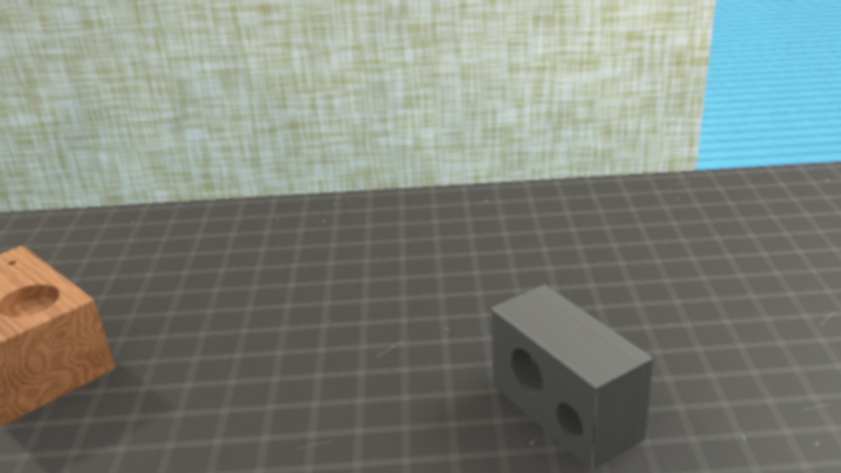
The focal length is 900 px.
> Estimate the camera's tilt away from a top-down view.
approx. 60 deg
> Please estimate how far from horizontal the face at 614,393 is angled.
approx. 90 deg
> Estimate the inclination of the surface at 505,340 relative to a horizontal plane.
approx. 90 deg
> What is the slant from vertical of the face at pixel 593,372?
approx. 89 deg
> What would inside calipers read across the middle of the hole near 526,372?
approx. 1 inch
